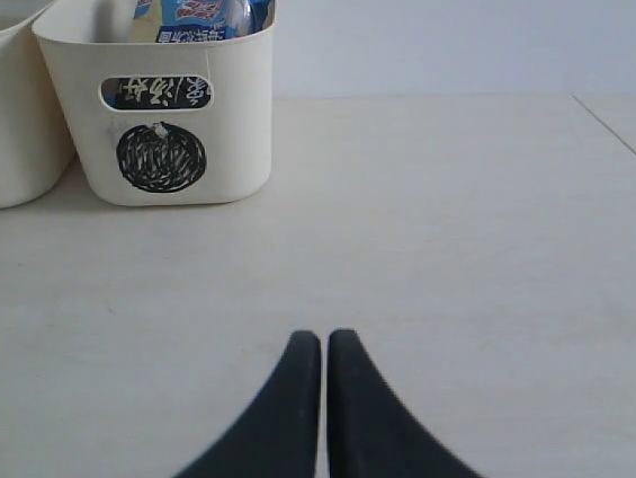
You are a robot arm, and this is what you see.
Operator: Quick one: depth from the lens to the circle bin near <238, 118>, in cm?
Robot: Approximately 42.6 centimetres
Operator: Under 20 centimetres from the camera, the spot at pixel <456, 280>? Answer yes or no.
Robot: No
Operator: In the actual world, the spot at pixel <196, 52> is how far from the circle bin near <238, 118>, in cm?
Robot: Approximately 6.2 centimetres
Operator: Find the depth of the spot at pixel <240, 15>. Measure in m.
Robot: Approximately 0.467 metres
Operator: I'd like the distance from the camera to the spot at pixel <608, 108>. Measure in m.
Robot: Approximately 0.635 metres
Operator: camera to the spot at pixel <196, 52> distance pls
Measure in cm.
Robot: Approximately 38.1 centimetres
